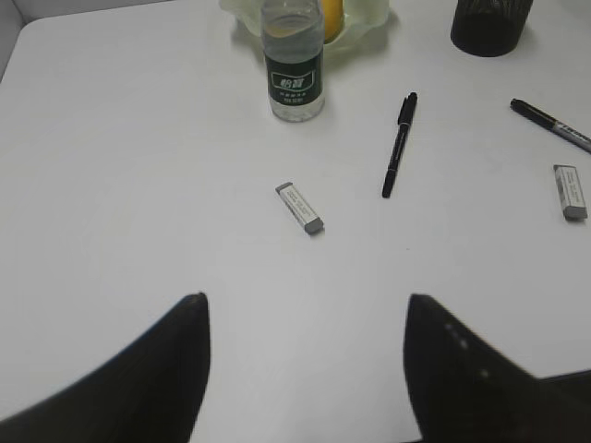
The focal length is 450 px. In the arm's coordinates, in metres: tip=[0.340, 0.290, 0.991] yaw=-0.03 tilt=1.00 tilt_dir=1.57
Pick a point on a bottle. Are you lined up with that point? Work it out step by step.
Bottle: at (292, 23)
Where the gripper would land if lowered vertically: below the picture
Offset right in the picture ≈ -0.015 m
Offset up in the picture ≈ 0.323 m
Picture right, in the arm's axes = (cos(yaw), sin(yaw)) = (cos(-0.03), sin(-0.03)) = (1.000, -0.030)
Picture up, in the arm's axes = (-sin(yaw), cos(yaw)) = (0.030, 1.000)
Move = offset right × picture right + offset up × picture up = -0.015 × (1.000, -0.030) + 0.323 × (0.030, 1.000) = (-0.005, 0.323) m
Goal = tip + move = (0.340, 0.290) + (-0.005, 0.323) = (0.335, 0.613) m
Length of the move = √((-0.005)² + 0.323²) = 0.323 m
Lined up (within 0.02 m)? 0.323 ≥ 0.02, so no
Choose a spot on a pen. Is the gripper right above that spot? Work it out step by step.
Pen: at (404, 119)
Where the gripper would land if lowered vertically: below the picture
Offset right in the picture ≈ 0.096 m
Offset up in the picture ≈ 0.302 m
Picture right, in the arm's axes = (cos(yaw), sin(yaw)) = (cos(-0.03), sin(-0.03)) = (1.000, -0.030)
Picture up, in the arm's axes = (-sin(yaw), cos(yaw)) = (0.030, 1.000)
Move = offset right × picture right + offset up × picture up = 0.096 × (1.000, -0.030) + 0.302 × (0.030, 1.000) = (0.105, 0.299) m
Goal = tip + move = (0.340, 0.290) + (0.105, 0.299) = (0.445, 0.589) m
Length of the move = √(0.105² + 0.299²) = 0.317 m
Lined up (within 0.02 m)? 0.317 ≥ 0.02, so no
